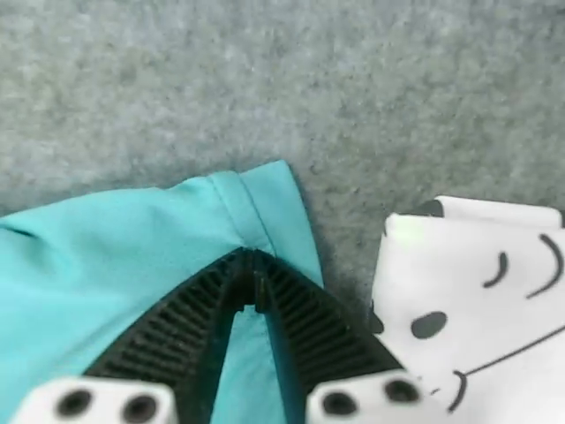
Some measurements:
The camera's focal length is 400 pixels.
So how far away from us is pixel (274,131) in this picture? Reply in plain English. The estimated depth of pixel (274,131) from the camera is 11.9 centimetres.
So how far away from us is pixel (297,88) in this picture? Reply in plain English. The estimated depth of pixel (297,88) from the camera is 11.6 centimetres.
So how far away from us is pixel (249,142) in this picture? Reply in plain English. The estimated depth of pixel (249,142) from the camera is 12.0 centimetres.
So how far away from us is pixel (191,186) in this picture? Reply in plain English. The estimated depth of pixel (191,186) from the camera is 12.0 centimetres.
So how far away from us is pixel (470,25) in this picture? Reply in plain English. The estimated depth of pixel (470,25) from the camera is 11.0 centimetres.
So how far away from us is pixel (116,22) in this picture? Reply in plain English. The estimated depth of pixel (116,22) from the camera is 11.1 centimetres.
